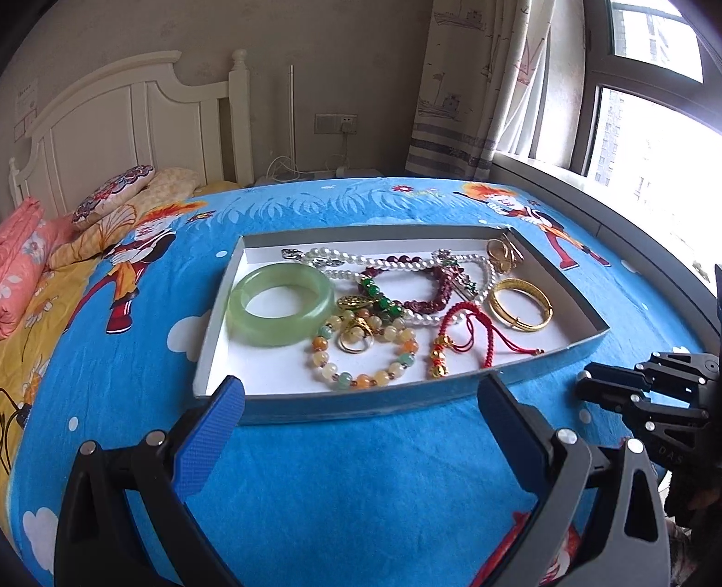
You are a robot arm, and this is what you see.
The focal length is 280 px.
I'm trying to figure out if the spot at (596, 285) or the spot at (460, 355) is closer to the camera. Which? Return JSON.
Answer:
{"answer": "spot at (460, 355)"}
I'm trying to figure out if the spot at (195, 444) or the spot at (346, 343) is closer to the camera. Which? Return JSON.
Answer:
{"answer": "spot at (195, 444)"}
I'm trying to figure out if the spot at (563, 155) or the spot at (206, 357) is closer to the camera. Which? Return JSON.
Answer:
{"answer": "spot at (206, 357)"}
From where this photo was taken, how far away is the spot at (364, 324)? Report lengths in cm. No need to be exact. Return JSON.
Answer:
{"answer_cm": 19}
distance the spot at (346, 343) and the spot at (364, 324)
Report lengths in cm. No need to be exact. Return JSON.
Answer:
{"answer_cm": 2}
